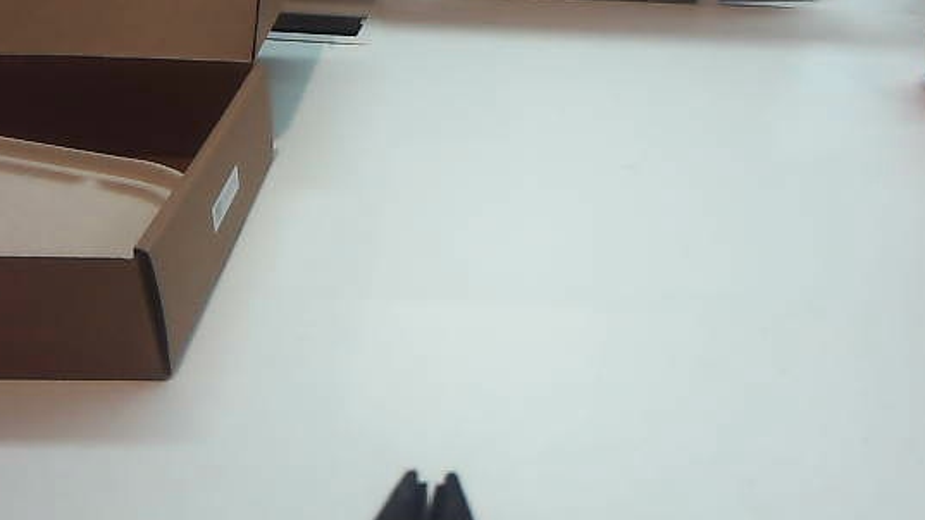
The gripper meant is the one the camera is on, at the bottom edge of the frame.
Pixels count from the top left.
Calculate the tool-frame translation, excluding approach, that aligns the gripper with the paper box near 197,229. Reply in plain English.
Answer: The sideways and vertical offset from the gripper's axis to the paper box near 197,229 is 5 in to the left and 4 in down.
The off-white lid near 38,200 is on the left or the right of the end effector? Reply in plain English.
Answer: Should be left.
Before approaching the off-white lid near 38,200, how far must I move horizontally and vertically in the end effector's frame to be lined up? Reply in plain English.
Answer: The in-plane displacement from the gripper axis to the off-white lid near 38,200 amounts to 9 in to the left and 4 in down.
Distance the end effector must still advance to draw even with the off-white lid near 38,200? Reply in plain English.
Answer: That'd be 10 in.
